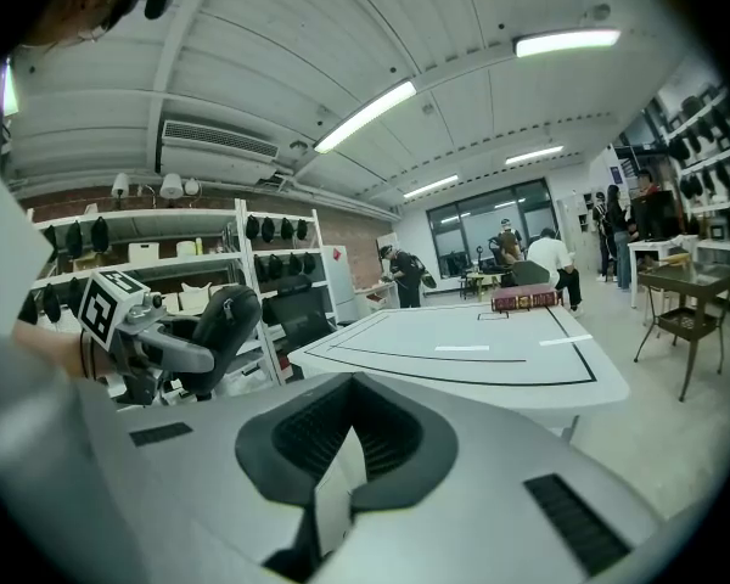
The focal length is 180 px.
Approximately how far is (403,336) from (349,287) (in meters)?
2.231

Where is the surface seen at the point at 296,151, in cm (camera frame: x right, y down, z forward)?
(-97.2, -200.5, 211.5)

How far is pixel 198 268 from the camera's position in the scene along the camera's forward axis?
1489 mm

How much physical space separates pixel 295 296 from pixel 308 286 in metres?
0.174

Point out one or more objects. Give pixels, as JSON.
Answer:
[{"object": "case", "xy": [225, 320]}]

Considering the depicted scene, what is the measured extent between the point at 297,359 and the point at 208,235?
220.2 cm

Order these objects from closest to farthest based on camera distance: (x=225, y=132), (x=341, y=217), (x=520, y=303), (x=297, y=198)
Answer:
1. (x=520, y=303)
2. (x=225, y=132)
3. (x=297, y=198)
4. (x=341, y=217)

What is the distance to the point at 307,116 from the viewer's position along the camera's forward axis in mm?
1531

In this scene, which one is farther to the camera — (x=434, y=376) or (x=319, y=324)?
(x=319, y=324)

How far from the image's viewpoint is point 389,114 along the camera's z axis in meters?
1.765

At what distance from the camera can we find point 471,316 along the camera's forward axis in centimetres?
59.2

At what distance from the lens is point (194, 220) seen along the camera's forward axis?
1281 mm

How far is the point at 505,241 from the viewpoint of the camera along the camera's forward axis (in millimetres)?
2173

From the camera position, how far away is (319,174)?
9.489ft

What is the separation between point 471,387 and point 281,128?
8.590ft

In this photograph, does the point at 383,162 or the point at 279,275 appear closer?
the point at 279,275

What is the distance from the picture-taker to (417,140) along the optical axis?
2370 mm

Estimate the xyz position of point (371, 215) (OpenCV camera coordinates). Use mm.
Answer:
(184, -1980, 4552)
